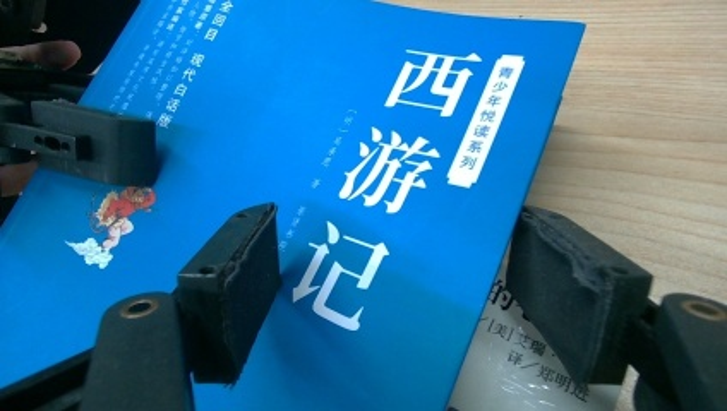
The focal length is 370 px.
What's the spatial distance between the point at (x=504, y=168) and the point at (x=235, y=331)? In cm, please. 6.8cm
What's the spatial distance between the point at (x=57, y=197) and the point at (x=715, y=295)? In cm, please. 23.2cm
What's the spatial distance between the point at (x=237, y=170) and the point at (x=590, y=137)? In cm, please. 12.5cm
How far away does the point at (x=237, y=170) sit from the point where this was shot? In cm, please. 11.9cm
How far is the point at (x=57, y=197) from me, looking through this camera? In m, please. 0.156m
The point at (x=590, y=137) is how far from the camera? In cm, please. 13.5cm
